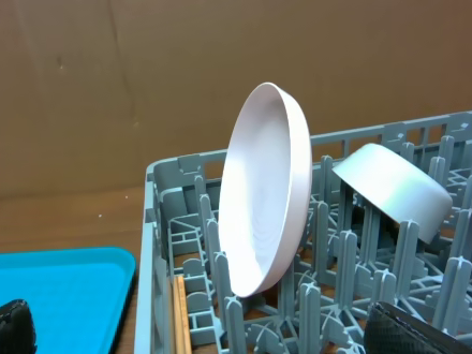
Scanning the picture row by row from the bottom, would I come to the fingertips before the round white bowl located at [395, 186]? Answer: Yes.
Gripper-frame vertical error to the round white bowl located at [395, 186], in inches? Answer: 2.1 in down.
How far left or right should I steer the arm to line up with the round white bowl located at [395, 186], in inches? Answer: 6.9 in right.
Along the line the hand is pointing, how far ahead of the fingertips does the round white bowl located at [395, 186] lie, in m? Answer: Approx. 0.212 m.
